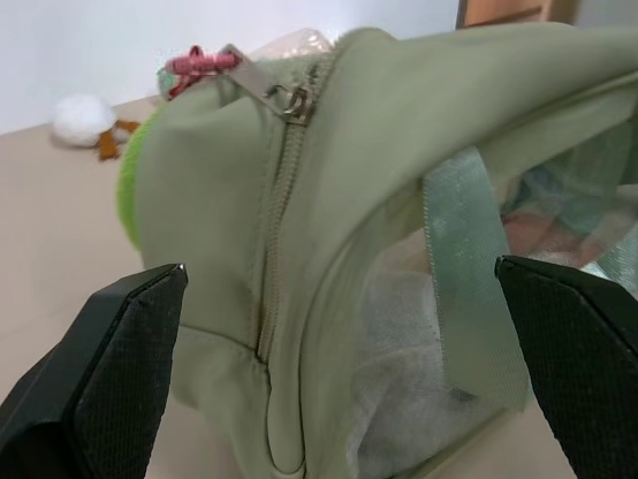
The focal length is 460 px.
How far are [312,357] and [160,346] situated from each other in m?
0.04

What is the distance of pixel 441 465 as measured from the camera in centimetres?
18.3

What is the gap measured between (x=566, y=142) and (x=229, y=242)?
0.334ft

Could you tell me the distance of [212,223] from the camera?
0.13m

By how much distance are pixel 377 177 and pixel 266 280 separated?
41 mm

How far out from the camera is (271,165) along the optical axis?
12.3 centimetres

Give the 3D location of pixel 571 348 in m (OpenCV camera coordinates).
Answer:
(0.042, 0.018, 0.078)

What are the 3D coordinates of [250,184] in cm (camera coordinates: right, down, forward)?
(-1.9, -1.5, 12.6)

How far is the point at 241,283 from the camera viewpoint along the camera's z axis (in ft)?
0.42

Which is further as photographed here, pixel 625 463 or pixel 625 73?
pixel 625 73

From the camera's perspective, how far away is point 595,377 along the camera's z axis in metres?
0.07

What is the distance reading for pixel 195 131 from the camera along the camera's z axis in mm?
130

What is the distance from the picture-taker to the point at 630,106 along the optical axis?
148 mm

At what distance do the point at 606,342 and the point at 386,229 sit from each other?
52 millimetres

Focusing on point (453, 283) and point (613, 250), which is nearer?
point (453, 283)

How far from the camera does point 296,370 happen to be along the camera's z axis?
0.12 meters

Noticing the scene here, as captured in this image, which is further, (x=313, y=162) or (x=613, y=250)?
(x=613, y=250)
